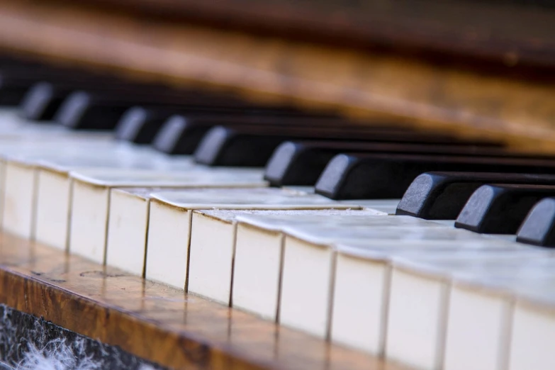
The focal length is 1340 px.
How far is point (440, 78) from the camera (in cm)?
47.0
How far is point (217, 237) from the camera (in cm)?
31.1
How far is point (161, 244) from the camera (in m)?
0.328
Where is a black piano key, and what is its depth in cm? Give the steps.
Pixel: (269, 139)
Opposite edges: (199, 146), (492, 142)
Span in the image = √((492 − 199)² + (146 − 142)²) = 293 px
Actual span ≈ 9.1 cm
Depth = focal length × actual span ÷ span in the image = 1340 × 9.1 ÷ 293 = 41.6 cm
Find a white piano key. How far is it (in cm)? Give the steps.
Pixel: (181, 215)
Opposite edges: (147, 244), (354, 205)
Span in the image = √((354 − 147)² + (244 − 205)²) = 211 px
Actual span ≈ 5.2 cm
Depth = focal length × actual span ÷ span in the image = 1340 × 5.2 ÷ 211 = 33.0 cm
